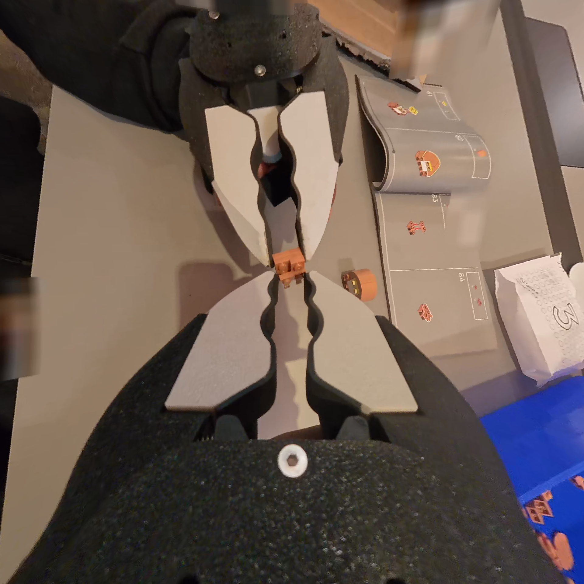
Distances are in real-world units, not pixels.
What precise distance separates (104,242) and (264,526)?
0.25 m

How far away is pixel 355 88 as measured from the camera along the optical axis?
29.8 centimetres

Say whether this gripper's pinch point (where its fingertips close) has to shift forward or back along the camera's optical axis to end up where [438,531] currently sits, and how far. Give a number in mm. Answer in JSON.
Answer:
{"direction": "back", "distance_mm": 103}

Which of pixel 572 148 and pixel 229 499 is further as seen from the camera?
pixel 572 148

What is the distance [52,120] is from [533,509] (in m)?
0.59

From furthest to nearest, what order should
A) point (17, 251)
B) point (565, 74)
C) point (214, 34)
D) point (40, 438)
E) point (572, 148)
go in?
point (565, 74) → point (572, 148) → point (17, 251) → point (40, 438) → point (214, 34)

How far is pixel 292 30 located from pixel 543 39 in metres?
0.53

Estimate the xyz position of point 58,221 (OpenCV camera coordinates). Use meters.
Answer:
(-0.201, -0.060, 0.211)

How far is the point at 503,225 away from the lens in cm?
30.6

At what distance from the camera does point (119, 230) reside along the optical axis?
0.22m

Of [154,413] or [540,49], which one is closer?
[154,413]

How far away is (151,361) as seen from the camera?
0.07 meters

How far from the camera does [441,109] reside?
0.30 meters

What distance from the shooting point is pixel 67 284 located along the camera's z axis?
20.5cm

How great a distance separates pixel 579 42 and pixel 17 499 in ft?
2.95

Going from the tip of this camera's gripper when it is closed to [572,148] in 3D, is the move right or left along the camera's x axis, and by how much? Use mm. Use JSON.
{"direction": "right", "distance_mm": 407}

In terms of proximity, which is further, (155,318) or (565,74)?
(565,74)

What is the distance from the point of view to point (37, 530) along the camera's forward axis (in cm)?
17.5

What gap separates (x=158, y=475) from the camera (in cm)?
4.7

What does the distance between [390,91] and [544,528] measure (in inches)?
19.89

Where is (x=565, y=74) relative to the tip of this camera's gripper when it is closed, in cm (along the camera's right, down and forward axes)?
(42.4, -32.8, 23.6)

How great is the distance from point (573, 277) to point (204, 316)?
44.8cm

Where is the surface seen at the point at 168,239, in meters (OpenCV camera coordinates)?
(-0.115, -0.048, 0.227)

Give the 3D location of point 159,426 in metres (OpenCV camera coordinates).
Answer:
(-0.032, 0.032, 0.058)

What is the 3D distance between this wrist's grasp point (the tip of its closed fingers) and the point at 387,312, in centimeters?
15.5

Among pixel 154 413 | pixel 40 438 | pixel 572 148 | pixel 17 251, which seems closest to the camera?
pixel 154 413

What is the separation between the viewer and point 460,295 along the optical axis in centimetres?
27.5
